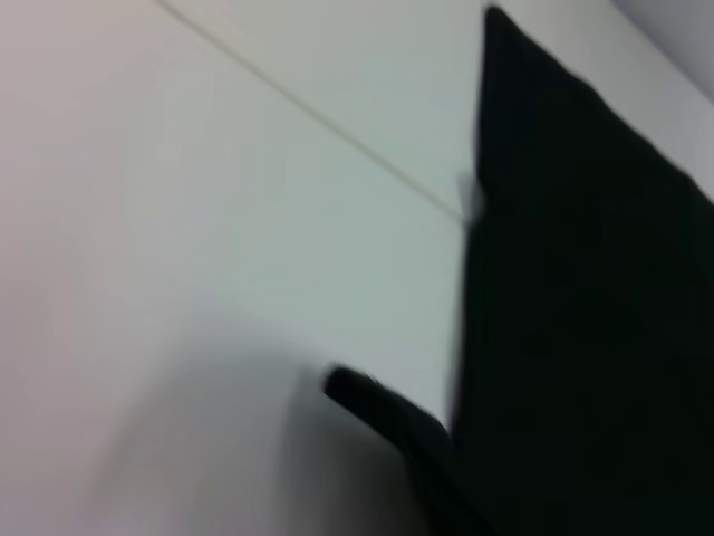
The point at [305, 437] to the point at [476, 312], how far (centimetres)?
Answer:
14.3 cm
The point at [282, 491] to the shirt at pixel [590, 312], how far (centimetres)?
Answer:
26.6 cm
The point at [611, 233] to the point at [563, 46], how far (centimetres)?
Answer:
23.8 cm
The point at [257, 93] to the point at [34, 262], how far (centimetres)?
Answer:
15.2 cm
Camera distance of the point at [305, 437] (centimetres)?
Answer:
26.1 cm
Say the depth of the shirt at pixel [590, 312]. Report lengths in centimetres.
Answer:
43.5 cm
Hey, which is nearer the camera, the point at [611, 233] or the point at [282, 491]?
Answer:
The point at [282, 491]
